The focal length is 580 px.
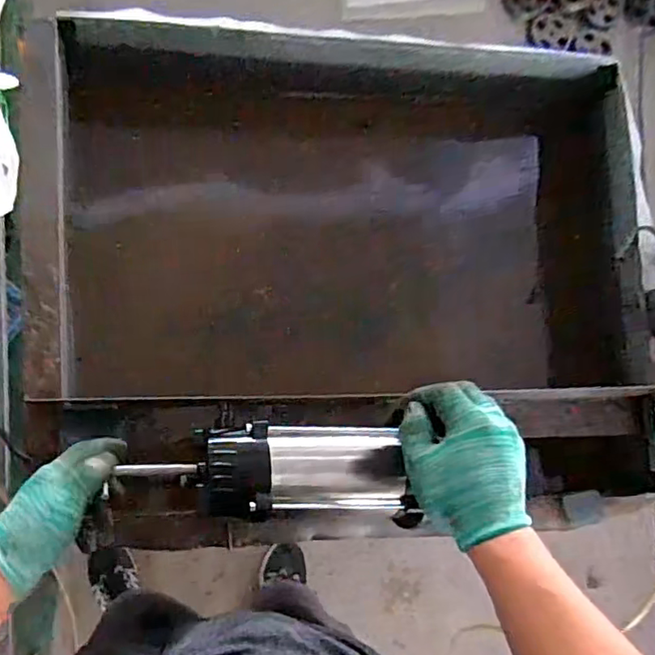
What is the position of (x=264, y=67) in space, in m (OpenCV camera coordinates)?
(-0.088, -0.300, 0.777)

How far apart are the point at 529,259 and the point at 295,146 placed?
1.253 ft

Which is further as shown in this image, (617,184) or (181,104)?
(617,184)

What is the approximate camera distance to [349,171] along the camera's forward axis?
2.813 feet

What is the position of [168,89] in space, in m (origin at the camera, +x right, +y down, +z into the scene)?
(-0.200, -0.276, 0.747)

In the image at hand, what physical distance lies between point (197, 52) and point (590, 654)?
717 millimetres

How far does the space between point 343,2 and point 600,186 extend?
116.9 cm

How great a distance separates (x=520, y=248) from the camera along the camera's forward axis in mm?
953

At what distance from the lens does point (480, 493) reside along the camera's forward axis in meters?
0.463

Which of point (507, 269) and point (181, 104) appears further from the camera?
point (507, 269)

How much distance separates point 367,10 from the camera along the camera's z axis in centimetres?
182.7

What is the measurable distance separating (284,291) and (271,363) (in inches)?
4.13

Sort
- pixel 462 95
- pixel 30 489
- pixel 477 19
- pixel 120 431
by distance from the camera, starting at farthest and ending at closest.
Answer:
1. pixel 477 19
2. pixel 462 95
3. pixel 120 431
4. pixel 30 489

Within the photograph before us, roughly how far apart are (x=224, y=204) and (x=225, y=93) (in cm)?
12.7

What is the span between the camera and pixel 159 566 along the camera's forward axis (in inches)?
47.03

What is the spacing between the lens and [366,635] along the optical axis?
1386 mm

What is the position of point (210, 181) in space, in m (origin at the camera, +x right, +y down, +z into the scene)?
(-0.161, -0.182, 0.802)

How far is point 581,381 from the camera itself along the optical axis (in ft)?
2.989

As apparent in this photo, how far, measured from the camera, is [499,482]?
46.7 centimetres

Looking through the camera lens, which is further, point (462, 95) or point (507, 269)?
point (507, 269)

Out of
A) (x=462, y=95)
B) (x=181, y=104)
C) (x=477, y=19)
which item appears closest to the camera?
(x=181, y=104)

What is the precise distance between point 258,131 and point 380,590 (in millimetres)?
1097

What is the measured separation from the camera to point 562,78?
0.873 meters
